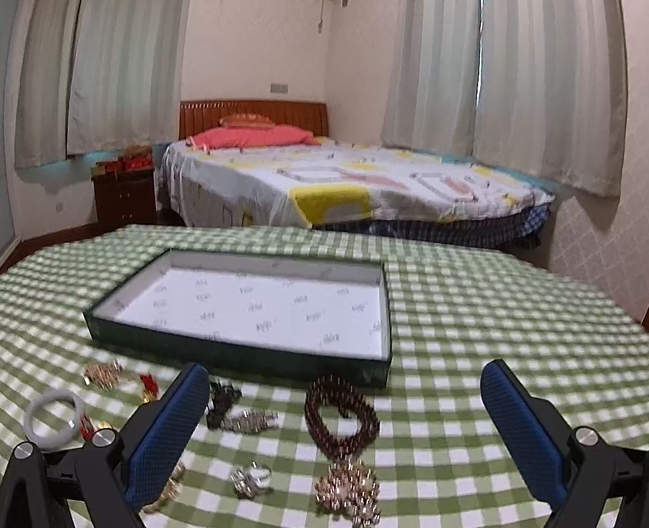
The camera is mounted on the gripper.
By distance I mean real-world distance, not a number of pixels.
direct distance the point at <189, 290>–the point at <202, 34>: 2.648 metres
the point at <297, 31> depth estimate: 2.518 metres
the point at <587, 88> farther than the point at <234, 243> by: 0.439 metres
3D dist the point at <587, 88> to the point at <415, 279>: 1.470 metres
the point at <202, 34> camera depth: 2.106 metres
